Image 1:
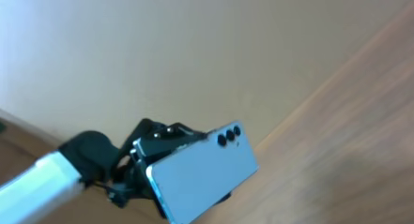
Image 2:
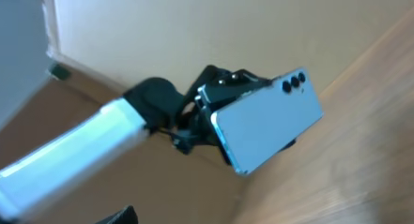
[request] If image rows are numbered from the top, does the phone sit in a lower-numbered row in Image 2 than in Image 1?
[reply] yes
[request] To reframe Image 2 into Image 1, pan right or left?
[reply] right
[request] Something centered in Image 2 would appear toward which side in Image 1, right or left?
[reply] left
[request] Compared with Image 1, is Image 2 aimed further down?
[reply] yes
